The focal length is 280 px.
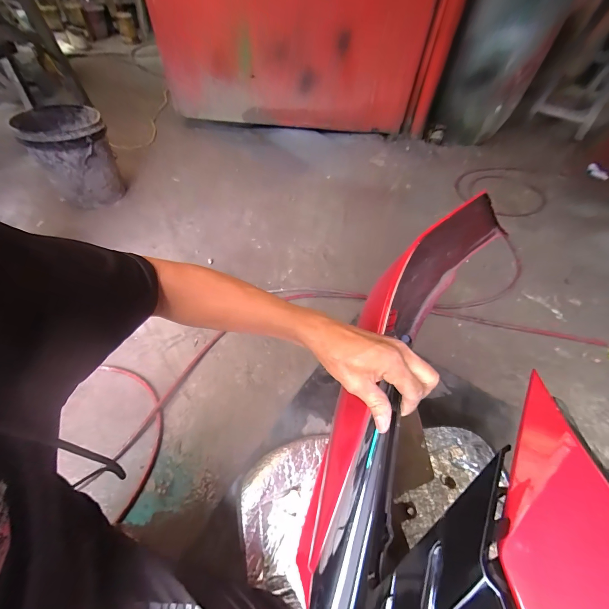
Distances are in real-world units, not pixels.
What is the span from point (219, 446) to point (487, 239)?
788mm

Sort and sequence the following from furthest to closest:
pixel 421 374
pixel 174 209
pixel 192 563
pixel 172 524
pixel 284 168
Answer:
pixel 284 168 → pixel 174 209 → pixel 172 524 → pixel 192 563 → pixel 421 374

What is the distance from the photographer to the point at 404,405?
30.7cm

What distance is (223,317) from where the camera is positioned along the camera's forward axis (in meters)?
0.36

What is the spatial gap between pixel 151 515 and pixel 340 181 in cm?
146.4

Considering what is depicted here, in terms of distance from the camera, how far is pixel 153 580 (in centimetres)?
39.0

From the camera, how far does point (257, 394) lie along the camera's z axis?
0.79 m

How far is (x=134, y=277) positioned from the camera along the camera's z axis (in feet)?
1.03

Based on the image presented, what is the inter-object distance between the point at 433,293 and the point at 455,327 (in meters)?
0.32

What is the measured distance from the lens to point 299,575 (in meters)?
0.55

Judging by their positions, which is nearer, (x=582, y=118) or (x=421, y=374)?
(x=421, y=374)

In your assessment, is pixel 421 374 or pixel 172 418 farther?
pixel 172 418

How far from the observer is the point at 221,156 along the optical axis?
1.62 m

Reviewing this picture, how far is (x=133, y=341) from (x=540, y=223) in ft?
5.55

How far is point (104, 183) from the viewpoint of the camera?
3.809ft

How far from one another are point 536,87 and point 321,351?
279.6 centimetres

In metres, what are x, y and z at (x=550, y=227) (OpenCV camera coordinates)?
(1.083, -0.340, 1.259)

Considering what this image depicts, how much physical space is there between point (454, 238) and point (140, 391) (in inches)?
33.62

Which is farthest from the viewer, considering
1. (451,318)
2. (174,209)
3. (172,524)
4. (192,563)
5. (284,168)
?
(284,168)

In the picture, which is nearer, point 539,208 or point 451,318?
point 451,318

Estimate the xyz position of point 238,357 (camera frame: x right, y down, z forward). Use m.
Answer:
(-0.201, 0.161, 0.858)

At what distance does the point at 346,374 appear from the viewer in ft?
1.01

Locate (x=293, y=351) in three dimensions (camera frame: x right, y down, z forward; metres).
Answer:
(-0.033, 0.140, 0.852)
